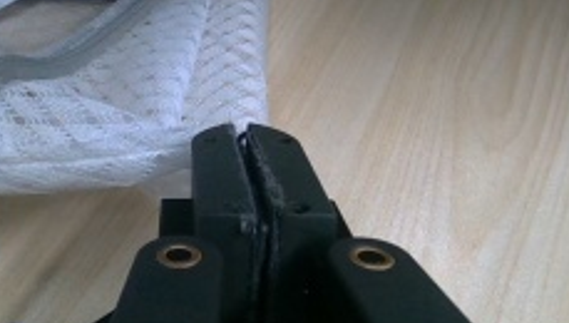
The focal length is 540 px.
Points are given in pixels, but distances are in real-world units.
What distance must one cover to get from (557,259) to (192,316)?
137 mm

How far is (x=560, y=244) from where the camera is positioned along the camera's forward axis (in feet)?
0.552

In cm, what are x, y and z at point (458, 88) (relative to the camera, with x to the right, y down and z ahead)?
(5.5, -2.4, 18.7)

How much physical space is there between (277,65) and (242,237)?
98 mm

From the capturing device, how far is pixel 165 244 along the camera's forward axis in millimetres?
71

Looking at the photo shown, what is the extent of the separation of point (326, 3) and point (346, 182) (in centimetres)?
6.8

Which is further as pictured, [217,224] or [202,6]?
[202,6]

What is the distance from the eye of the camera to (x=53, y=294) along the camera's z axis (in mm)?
115

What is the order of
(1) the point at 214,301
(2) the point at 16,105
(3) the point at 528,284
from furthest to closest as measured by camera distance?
(3) the point at 528,284, (2) the point at 16,105, (1) the point at 214,301

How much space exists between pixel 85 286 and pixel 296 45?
0.098m

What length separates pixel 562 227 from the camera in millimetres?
172

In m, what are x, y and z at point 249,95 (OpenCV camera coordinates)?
(-0.010, -0.017, 0.142)

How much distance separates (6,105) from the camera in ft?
0.375

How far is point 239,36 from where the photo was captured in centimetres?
16.2

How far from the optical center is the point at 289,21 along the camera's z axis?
17.8 centimetres

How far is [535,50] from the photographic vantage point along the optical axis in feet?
0.680

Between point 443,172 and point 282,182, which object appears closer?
point 282,182

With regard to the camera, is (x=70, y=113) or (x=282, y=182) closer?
(x=282, y=182)

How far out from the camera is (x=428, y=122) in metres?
0.175

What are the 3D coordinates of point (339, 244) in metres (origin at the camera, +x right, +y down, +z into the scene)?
(0.007, 0.011, 0.076)

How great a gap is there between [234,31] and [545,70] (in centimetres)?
11.3

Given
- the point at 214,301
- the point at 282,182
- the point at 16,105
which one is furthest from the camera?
the point at 16,105

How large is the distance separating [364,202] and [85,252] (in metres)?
0.075
